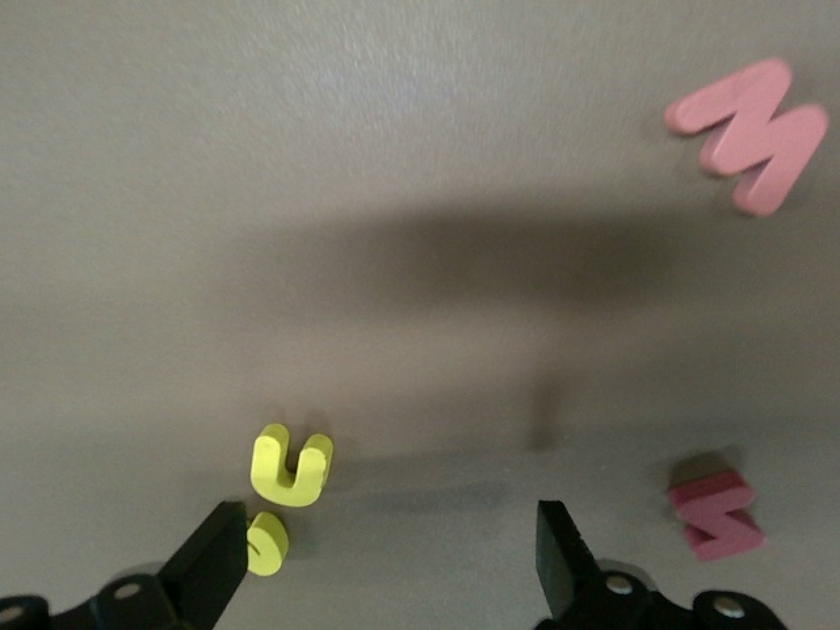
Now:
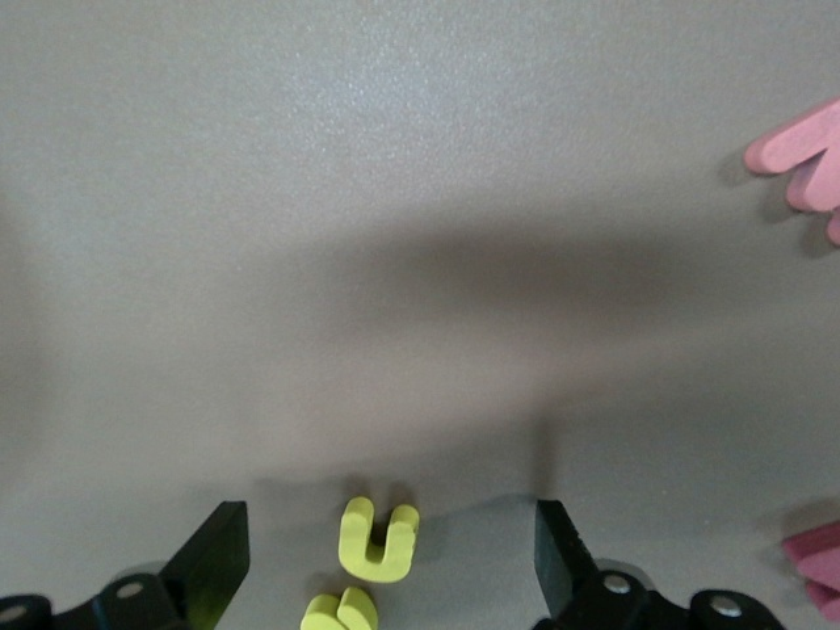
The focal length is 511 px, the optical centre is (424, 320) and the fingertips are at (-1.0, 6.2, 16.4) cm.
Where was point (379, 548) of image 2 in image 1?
[291, 474]
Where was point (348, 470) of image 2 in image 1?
[266, 396]
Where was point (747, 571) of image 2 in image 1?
[636, 516]
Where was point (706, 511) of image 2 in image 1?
[604, 457]
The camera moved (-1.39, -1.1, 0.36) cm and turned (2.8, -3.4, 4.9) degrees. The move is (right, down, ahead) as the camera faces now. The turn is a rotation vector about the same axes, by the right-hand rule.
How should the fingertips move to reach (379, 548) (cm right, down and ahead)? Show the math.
Match in image 1: (291, 474)
Lens distortion: small
Corrected for the turn = (291, 474) rotated by (-2.8, 3.4, -4.9) degrees = (336, 509)
Shift in x = 336 - 379 = -43 px
Pixels from centre = 336 - 424 = -88 px
Depth = (focal length * move right - pixels from centre * move ahead) / shift = (511 * (-1.39) - (-88) * 0.36) / (-43) = (-710.29 - (-31.68)) / (-43) = -678.61 / (-43) = 15.8 cm
Right of the camera = (x - centre x) * depth / focal length = (379 - 424) * 15.8 / 511 = -1.4 cm
Down from the camera = (y - centre y) * depth / focal length = (548 - 320) * 15.8 / 511 = 7.0 cm
From the fingertips = (right, down, depth) - fingertips = (-1.4, 7.0, 15.8) - (-1.0, 6.2, 16.4) = (-0.4, 0.8, -0.6) cm
Between the fingers? yes
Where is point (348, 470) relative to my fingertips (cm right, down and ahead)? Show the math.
Match in image 1: (266, 396)
Lens distortion: small
Corrected for the turn = (266, 396) rotated by (-2.8, 3.4, -4.9) degrees = (305, 432)
Shift in x = 305 - 348 = -43 px
Pixels from centre = 305 - 424 = -119 px
Depth = (focal length * move right - pixels from centre * move ahead) / shift = (511 * (-1.39) - (-119) * 0.36) / (-43) = (-710.29 - (-42.84)) / (-43) = -667.45 / (-43) = 15.5 cm
Right of the camera = (x - centre x) * depth / focal length = (348 - 424) * 15.5 / 511 = -2.3 cm
Down from the camera = (y - centre y) * depth / focal length = (470 - 320) * 15.5 / 511 = 4.5 cm
From the fingertips = (right, down, depth) - fingertips = (-2.3, 4.5, 15.5) - (-1.0, 6.2, 16.4) = (-1.3, -1.7, -0.9) cm
Between the fingers? maybe
